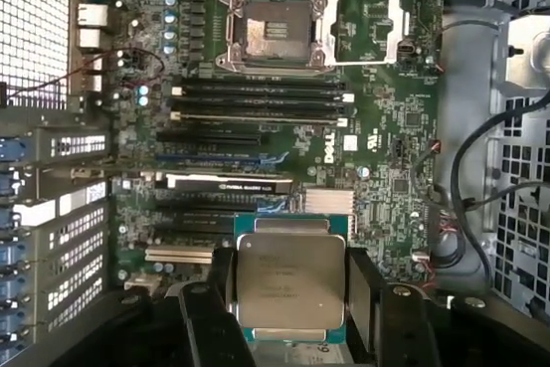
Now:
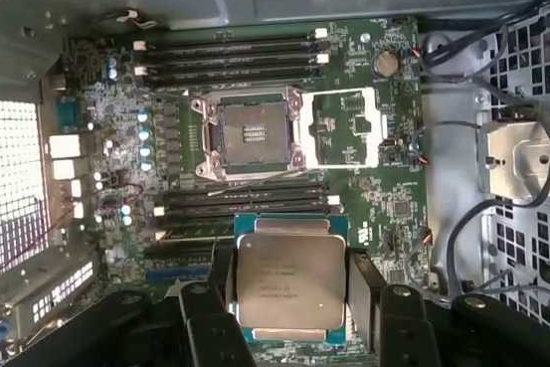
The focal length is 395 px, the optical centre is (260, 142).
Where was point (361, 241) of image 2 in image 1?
[369, 147]
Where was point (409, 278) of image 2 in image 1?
[413, 188]
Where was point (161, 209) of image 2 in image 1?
[179, 90]
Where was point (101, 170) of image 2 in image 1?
[124, 50]
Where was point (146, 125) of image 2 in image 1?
[172, 11]
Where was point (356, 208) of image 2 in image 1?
[368, 114]
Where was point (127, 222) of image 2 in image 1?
[144, 103]
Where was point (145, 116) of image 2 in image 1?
[173, 1]
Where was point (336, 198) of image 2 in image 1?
[351, 96]
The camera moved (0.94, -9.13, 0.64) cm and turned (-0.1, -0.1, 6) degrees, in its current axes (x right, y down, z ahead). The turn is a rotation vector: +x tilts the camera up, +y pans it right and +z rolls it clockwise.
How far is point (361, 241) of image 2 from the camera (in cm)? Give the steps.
Same point in image 1: (369, 147)
Lens distortion: small
Corrected for the turn = (369, 147) rotated by (0.1, 0.1, -6) degrees = (370, 135)
Shift in y = 135 - 241 = -106 px
Pixels from centre = 135 - 142 = -7 px
Depth = (focal length · move down - pixels from centre · move ahead) / shift = (395 · (-9.13) - (-7) · 0.64) / (-106) = (-3606.35 - (-4.48)) / (-106) = -3601.87 / (-106) = 34.0 cm
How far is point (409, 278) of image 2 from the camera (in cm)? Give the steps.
Same point in image 1: (413, 188)
Lens distortion: small
Corrected for the turn = (413, 188) rotated by (0.1, 0.1, -6) degrees = (418, 171)
Shift in y = 171 - 278 = -107 px
Pixels from centre = 171 - 142 = 29 px
Depth = (focal length · move down - pixels from centre · move ahead) / shift = (395 · (-9.13) - 29 · 0.64) / (-107) = (-3606.35 - 18.56) / (-107) = -3624.91 / (-107) = 33.9 cm
